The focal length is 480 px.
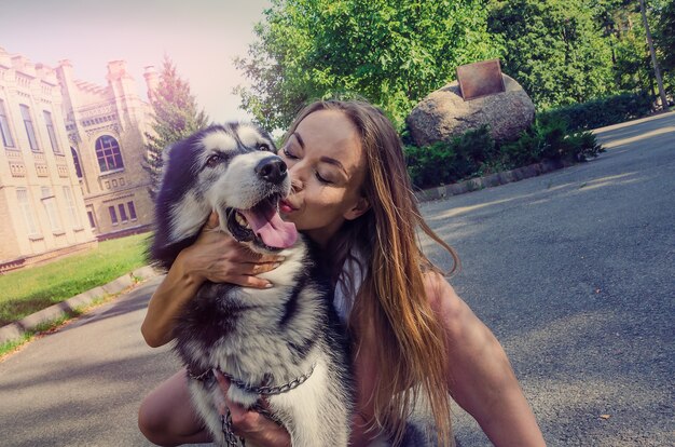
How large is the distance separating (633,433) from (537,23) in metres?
35.1

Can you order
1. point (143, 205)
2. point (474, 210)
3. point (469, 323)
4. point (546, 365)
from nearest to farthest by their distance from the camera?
point (469, 323) → point (546, 365) → point (474, 210) → point (143, 205)

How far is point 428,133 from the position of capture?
40.4 feet

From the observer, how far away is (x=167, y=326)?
76.3 inches

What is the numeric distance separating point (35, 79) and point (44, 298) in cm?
1981

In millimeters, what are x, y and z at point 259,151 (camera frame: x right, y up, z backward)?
(-353, 324, -2186)

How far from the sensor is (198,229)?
6.72 feet

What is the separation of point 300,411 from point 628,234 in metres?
4.13

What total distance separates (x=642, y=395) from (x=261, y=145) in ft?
7.03

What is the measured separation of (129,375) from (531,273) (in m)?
3.78

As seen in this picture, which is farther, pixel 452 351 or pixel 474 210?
pixel 474 210

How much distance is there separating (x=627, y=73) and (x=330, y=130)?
142 feet

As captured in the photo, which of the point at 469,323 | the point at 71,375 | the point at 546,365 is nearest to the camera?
the point at 469,323

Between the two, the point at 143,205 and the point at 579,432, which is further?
the point at 143,205

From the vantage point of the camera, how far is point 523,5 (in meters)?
31.8

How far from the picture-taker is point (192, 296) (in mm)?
1870

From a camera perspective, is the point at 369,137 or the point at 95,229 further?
the point at 95,229

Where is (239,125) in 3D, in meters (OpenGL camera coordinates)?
(-0.48, 0.48, -2.40)

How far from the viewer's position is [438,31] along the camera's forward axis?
20.7 metres

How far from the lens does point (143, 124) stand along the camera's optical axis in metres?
39.5

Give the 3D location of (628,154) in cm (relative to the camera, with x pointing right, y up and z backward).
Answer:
(597, 141, -993)

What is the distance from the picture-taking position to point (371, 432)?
212 centimetres

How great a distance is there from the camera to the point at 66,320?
25.2 feet
